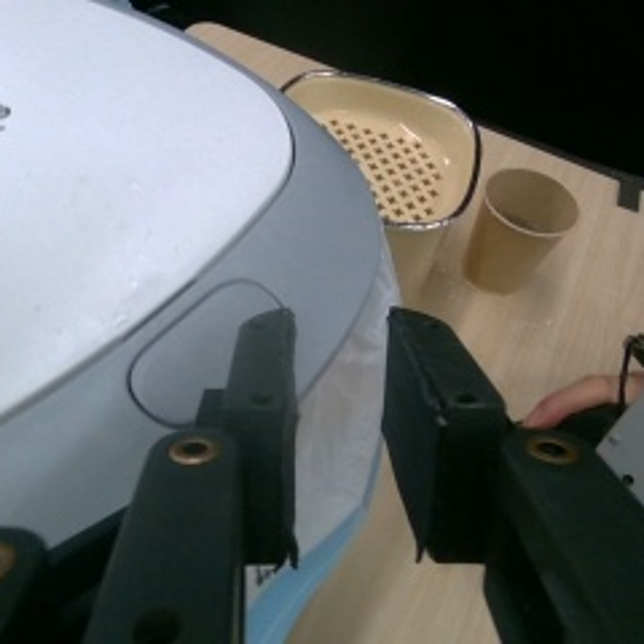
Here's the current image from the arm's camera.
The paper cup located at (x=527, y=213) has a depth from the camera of 46.1 centimetres.
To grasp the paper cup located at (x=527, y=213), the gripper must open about 5.6 centimetres.
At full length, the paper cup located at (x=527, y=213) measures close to 9.5 centimetres.
